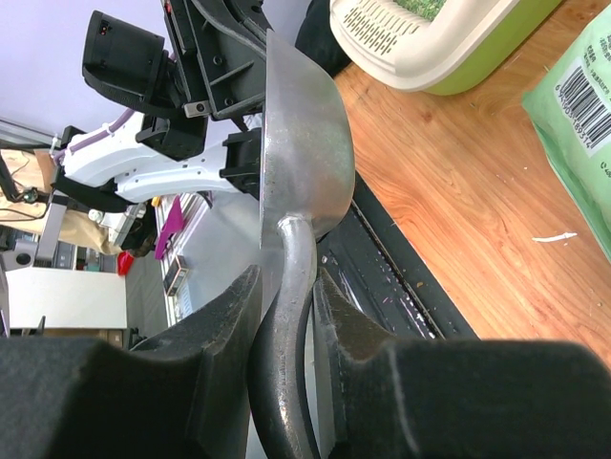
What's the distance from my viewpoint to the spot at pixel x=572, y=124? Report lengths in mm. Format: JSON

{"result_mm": 281}

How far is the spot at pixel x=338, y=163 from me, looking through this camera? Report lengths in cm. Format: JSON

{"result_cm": 15.4}

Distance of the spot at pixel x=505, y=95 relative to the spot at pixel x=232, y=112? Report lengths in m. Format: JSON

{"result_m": 0.296}

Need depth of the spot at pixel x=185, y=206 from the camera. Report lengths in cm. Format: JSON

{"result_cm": 100.0}

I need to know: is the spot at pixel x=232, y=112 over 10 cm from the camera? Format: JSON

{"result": true}

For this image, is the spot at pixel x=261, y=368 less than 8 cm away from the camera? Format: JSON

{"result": false}

